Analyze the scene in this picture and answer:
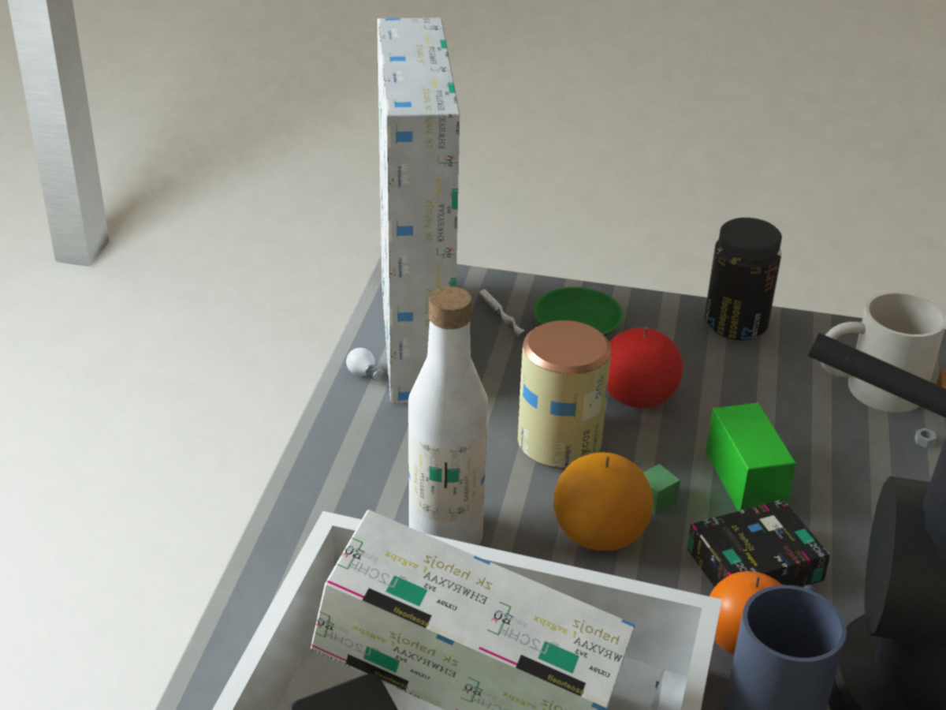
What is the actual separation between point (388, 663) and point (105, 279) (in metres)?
1.807

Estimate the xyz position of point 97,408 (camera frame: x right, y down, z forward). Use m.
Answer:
(-0.613, 0.087, 2.253)

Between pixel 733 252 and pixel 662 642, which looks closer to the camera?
pixel 662 642

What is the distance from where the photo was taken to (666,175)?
293.3 centimetres

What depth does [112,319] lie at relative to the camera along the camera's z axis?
2455 mm

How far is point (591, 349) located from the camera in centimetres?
115.2

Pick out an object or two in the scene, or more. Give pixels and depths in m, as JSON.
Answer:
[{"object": "nut", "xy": [925, 438], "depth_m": 1.229}]

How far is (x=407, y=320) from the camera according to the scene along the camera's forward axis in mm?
1210

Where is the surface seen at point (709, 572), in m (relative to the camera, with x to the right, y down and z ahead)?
(0.186, 0.171, 1.089)

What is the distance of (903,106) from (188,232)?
5.531 ft

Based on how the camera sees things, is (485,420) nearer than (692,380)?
Yes

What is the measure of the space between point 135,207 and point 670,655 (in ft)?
6.610

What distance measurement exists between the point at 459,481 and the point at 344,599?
0.680ft

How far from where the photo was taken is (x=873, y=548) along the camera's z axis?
0.950 metres

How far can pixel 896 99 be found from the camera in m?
3.258

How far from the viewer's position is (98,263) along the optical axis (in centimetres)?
260.3

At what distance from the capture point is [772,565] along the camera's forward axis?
1.066 metres

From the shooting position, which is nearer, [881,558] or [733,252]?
[881,558]
